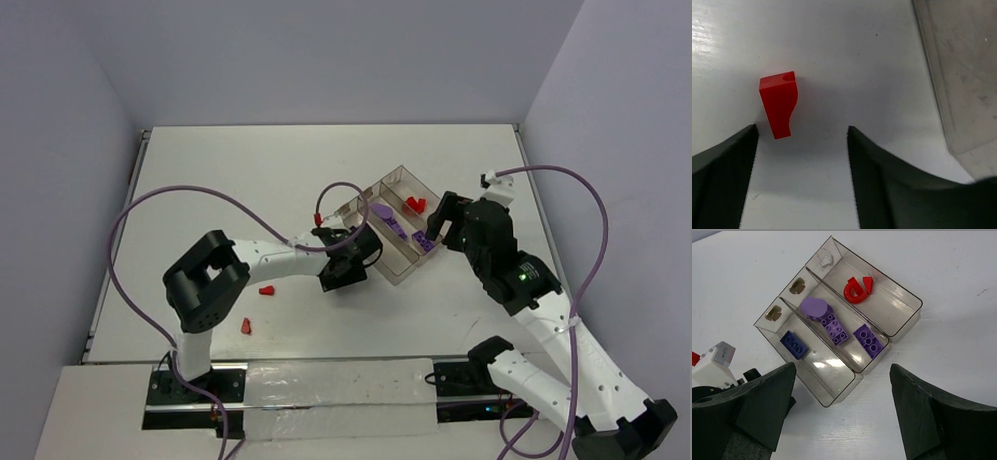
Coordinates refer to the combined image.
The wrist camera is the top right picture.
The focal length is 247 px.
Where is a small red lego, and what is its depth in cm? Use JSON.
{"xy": [779, 103], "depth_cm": 12.8}
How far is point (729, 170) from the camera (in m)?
0.100
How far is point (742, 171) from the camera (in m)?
0.118
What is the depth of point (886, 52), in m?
0.135
